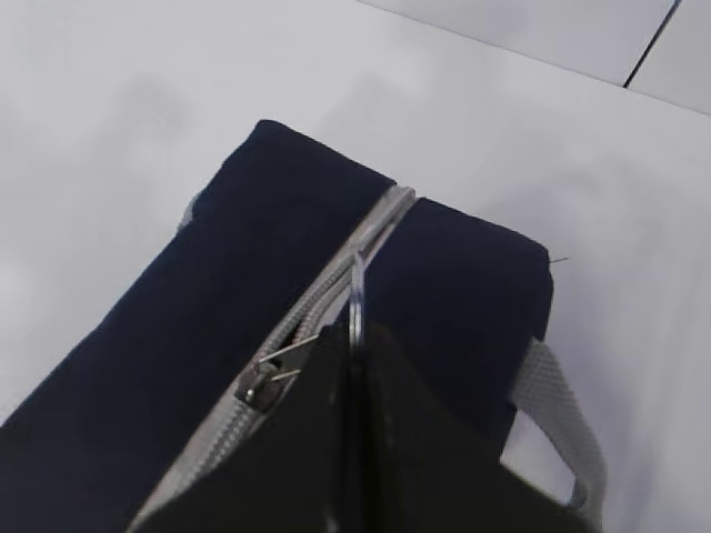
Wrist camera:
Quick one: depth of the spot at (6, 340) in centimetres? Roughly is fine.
Roughly 38 centimetres from the viewpoint.
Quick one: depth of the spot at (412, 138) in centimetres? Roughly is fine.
Roughly 43 centimetres from the viewpoint.
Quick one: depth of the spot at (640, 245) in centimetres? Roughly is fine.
Roughly 39 centimetres from the viewpoint.
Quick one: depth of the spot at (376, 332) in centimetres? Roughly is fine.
Roughly 11 centimetres from the viewpoint.
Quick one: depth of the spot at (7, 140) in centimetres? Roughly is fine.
Roughly 44 centimetres from the viewpoint.
